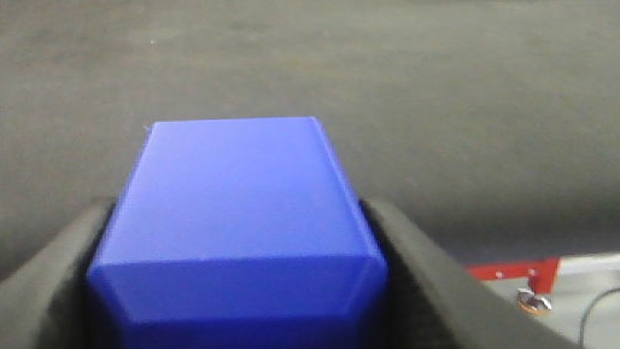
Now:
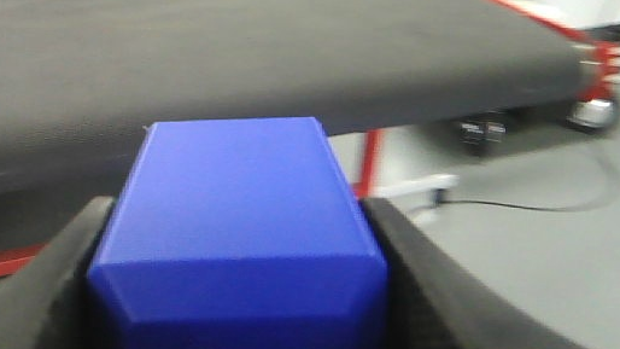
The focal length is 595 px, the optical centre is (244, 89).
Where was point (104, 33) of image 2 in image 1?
[282, 79]
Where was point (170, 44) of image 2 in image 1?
[366, 101]
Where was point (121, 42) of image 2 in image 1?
[304, 94]
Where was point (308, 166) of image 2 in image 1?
moved
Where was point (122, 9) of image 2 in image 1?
[296, 46]
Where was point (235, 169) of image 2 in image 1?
moved
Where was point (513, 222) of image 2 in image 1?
out of view
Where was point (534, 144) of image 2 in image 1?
out of view
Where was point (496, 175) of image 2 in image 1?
out of view
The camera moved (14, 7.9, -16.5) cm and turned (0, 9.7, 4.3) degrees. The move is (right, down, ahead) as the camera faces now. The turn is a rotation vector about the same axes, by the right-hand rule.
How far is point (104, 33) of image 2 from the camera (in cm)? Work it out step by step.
Same point in image 1: (282, 79)
Lens distortion: small
Corrected for the turn = (282, 79) rotated by (0, -9.7, -4.3) degrees = (180, 80)
Shift in x = 180 - 104 = 76 px
Pixels from centre = 180 - 244 = -64 px
Depth = (focal length * move right - pixels from centre * move ahead) / shift = (595 * 14 - (-64) * (-16.5)) / 76 = (8330 - 1056) / 76 = 7274 / 76 = 95.7 cm
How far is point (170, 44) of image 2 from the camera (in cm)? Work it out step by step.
Same point in image 1: (366, 101)
Lens distortion: small
Corrected for the turn = (366, 101) rotated by (0, -9.7, -4.3) degrees = (264, 95)
Shift in x = 264 - 170 = 94 px
Pixels from centre = 264 - 244 = 20 px
Depth = (focal length * move right - pixels from centre * move ahead) / shift = (595 * 14 - 20 * (-16.5)) / 94 = (8330 - (-330)) / 94 = 8660 / 94 = 92.1 cm
